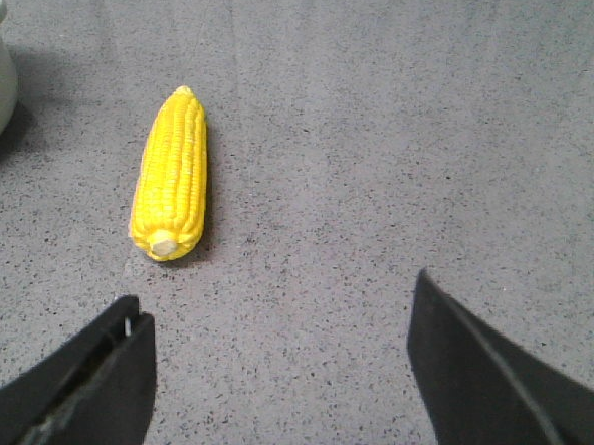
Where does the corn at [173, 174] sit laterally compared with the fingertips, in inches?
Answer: It comes to 2.7 inches left.
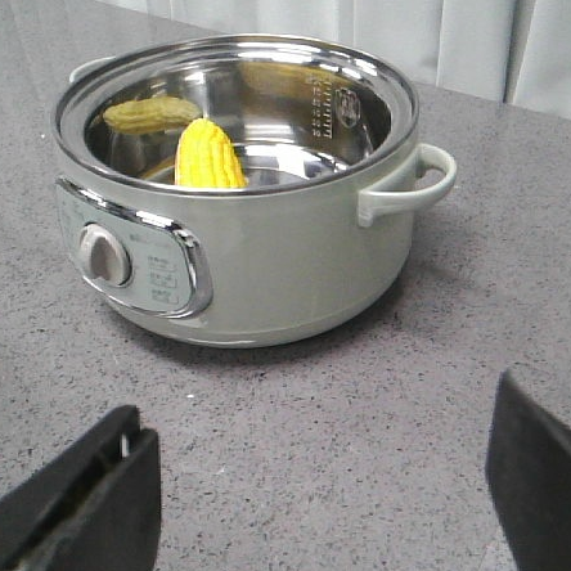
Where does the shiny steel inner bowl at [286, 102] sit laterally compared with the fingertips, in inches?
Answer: It comes to 0.9 inches left.
